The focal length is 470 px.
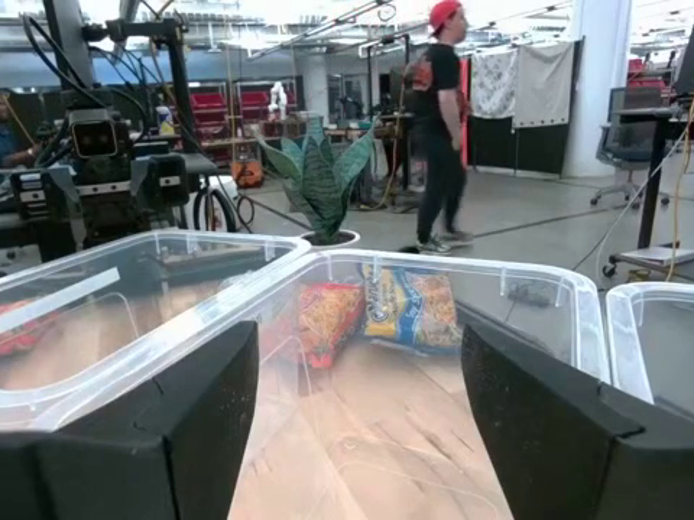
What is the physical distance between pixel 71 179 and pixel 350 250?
0.338 metres

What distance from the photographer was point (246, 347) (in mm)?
91

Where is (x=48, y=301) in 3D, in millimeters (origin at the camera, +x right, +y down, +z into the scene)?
(-230, 32, 345)

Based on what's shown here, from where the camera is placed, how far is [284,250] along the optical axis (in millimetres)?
391

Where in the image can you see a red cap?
[443,13]

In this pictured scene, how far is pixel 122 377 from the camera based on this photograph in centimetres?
19.2

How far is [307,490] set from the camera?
1.055 ft

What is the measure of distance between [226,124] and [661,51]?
467.0cm

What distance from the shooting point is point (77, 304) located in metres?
0.369

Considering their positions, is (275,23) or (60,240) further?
(275,23)

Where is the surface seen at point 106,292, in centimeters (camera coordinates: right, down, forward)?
(-21.0, 2.8, 39.5)

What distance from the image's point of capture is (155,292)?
17.71 inches

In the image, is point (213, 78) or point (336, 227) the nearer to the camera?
point (336, 227)

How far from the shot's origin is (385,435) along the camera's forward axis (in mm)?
376

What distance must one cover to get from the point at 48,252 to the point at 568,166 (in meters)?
5.953

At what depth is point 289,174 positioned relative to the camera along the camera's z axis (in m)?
0.625

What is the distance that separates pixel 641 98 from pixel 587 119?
1.494m

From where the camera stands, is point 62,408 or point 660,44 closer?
point 62,408
